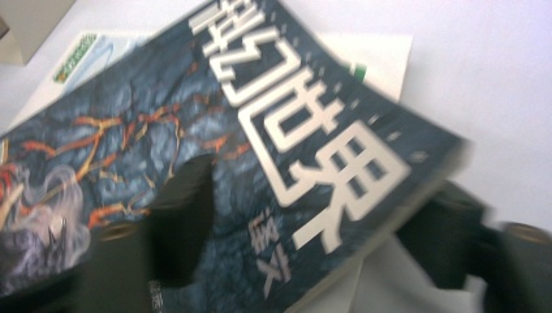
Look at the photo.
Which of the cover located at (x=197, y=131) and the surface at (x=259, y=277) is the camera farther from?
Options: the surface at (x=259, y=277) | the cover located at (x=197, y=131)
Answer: the cover located at (x=197, y=131)
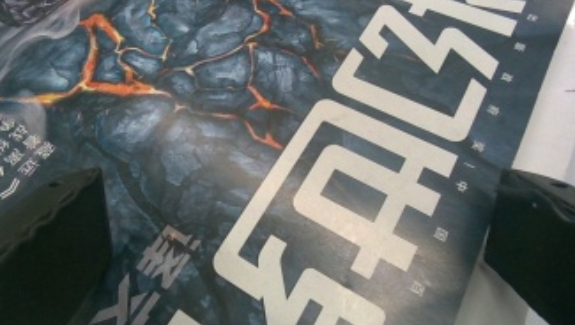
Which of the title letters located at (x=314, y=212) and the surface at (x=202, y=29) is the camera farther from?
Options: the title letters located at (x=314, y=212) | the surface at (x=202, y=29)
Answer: the surface at (x=202, y=29)
